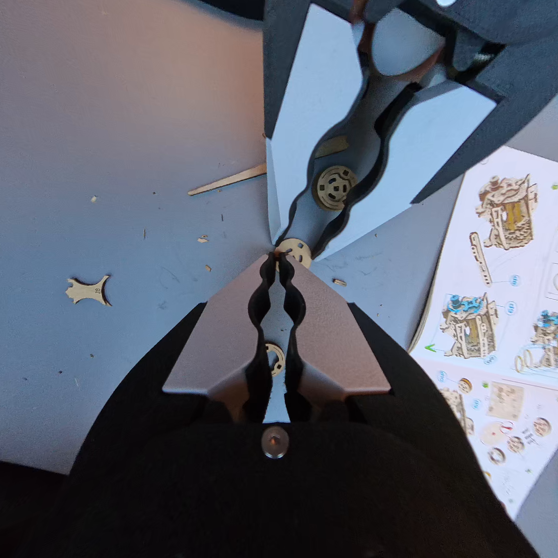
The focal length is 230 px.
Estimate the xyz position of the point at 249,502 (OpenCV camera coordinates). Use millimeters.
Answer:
(-5, 40, 42)

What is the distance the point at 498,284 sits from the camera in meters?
0.167

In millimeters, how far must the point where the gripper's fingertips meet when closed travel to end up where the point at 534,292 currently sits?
188

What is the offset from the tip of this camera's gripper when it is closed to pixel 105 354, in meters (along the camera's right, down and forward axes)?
(-0.116, 0.064, 0.005)

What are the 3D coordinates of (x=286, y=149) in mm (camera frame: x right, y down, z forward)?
(3, -55, 100)

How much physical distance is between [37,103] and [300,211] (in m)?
0.163

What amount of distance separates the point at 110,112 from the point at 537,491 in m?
0.427

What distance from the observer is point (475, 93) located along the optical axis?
0.076 m

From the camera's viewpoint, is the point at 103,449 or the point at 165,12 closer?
the point at 103,449

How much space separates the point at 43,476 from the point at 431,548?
24.7cm

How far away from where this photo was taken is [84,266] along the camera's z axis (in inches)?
5.86

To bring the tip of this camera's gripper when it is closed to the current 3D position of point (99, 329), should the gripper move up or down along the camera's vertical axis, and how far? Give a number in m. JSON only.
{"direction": "down", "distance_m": 0.047}

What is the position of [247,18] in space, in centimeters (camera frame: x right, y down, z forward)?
(-1.8, -14.9, 13.4)

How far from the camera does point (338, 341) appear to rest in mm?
79

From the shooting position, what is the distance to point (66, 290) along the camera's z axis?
0.493 ft

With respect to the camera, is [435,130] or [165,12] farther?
[165,12]

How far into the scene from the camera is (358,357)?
73 mm

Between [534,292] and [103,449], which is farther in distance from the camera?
[534,292]

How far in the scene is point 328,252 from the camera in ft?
0.461

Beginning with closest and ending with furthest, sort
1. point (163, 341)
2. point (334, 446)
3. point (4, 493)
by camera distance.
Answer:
point (334, 446), point (163, 341), point (4, 493)

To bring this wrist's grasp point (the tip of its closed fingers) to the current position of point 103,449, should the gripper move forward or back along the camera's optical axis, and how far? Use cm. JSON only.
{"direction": "back", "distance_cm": 10.1}

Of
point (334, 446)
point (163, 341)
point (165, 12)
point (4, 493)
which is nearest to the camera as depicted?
point (334, 446)

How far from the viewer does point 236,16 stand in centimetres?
13.3

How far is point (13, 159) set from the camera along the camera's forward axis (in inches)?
5.37

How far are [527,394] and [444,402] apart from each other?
0.198 m

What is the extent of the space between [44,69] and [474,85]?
20.9 cm

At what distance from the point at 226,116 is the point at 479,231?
184mm
